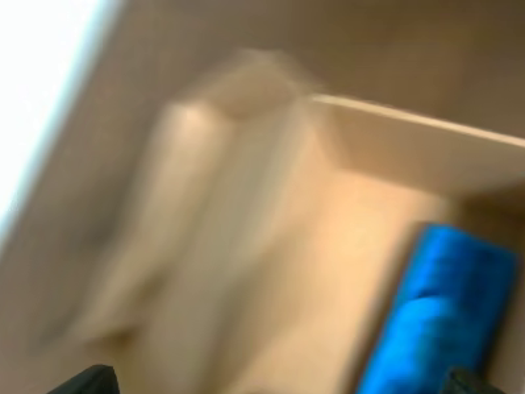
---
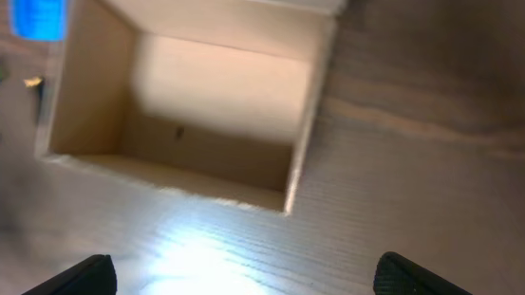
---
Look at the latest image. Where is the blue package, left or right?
left
